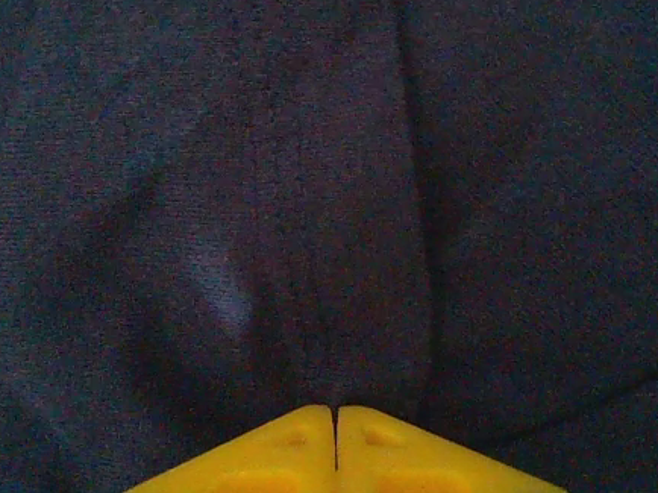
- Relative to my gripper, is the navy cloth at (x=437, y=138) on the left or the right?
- Right.
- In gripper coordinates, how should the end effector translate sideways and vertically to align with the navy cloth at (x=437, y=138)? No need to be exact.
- 0.02 meters right, then 0.04 meters up.
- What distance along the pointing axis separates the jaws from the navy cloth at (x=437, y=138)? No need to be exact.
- Approximately 0.02 meters.
